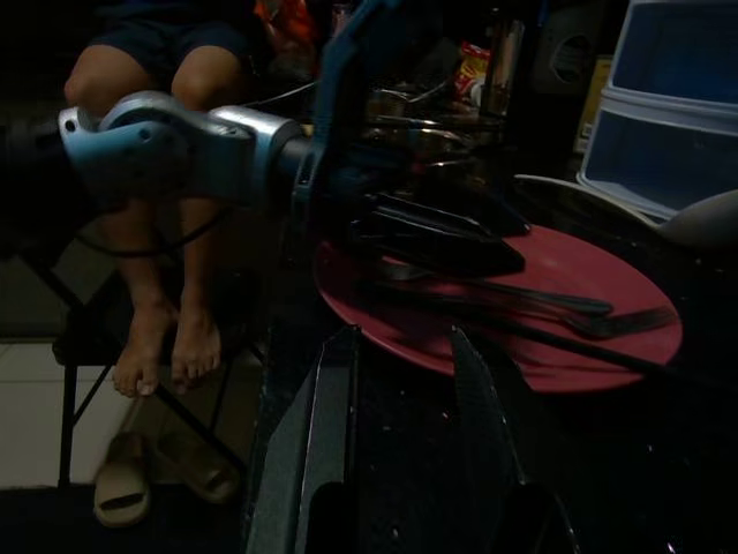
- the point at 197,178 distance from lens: 25.1 cm
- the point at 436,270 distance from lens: 22.7 cm
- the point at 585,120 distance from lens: 71.2 cm
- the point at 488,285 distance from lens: 28.8 cm
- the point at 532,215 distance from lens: 46.1 cm
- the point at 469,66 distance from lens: 97.0 cm
